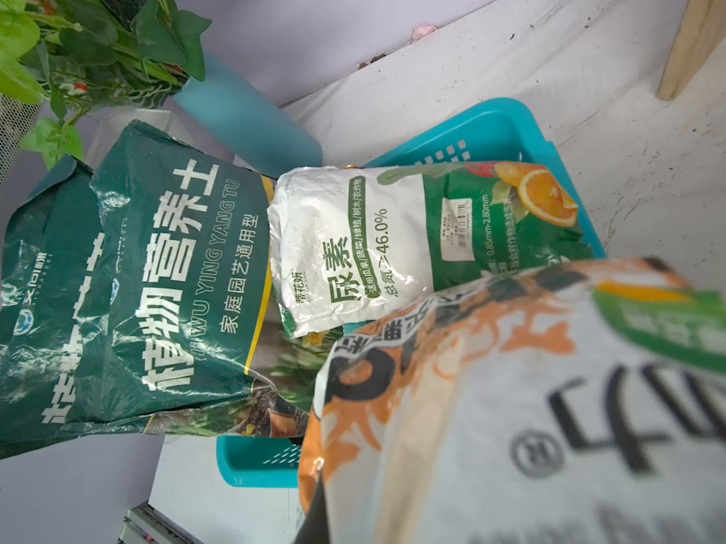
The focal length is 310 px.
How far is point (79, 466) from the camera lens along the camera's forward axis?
45.9 cm

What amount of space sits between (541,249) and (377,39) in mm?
461

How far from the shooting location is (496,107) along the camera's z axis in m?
0.255

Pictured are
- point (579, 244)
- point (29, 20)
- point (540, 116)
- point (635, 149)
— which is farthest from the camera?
point (540, 116)

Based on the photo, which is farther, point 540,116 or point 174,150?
point 540,116

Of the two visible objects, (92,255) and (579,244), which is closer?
(579,244)

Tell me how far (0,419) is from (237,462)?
176 millimetres

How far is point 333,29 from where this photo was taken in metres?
0.477

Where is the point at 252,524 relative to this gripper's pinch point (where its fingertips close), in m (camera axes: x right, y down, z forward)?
(-0.138, 0.246, 0.288)

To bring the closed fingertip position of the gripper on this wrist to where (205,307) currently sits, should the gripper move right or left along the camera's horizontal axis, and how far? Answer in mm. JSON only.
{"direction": "left", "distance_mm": 105}

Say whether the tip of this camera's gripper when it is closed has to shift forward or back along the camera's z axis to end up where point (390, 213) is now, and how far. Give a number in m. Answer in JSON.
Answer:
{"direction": "forward", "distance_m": 0.106}

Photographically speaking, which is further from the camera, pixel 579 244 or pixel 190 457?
pixel 190 457

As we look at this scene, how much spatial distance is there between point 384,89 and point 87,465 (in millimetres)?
724

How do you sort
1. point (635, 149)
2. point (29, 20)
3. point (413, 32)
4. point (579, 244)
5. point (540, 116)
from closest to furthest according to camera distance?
point (579, 244) < point (29, 20) < point (635, 149) < point (540, 116) < point (413, 32)

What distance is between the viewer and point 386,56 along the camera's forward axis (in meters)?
0.503

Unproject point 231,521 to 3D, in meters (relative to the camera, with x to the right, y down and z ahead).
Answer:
(-0.173, 0.305, 0.401)

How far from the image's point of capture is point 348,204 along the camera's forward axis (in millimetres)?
211

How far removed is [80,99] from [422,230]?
1.173 feet

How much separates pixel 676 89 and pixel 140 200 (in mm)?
455

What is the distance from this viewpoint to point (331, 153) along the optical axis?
0.507 metres

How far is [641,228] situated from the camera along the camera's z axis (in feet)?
0.887

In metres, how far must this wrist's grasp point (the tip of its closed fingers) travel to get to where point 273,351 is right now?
0.128

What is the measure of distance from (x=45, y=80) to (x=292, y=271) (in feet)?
0.886

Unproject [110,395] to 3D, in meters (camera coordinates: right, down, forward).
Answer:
(-0.182, 0.083, 0.215)

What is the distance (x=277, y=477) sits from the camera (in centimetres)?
26.0

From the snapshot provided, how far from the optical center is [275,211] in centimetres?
23.1

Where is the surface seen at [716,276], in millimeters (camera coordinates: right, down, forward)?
(268, 3, 238)
